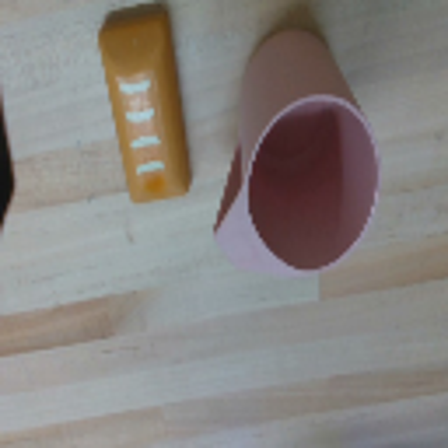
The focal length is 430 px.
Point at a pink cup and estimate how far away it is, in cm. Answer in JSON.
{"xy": [306, 176], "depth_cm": 31.9}
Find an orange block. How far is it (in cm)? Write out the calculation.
Location: (141, 106)
Edge pixels: (112, 108), (181, 98)
Span in the image = √((181 − 112)² + (108 − 98)²) = 70 px
Physical span ≈ 4.9 cm
Distance from the camera = focal length × physical span ÷ span in the image = 430 × 4.9 ÷ 70 = 30.1 cm
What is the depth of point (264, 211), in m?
0.28
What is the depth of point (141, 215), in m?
0.37
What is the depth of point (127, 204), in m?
0.36
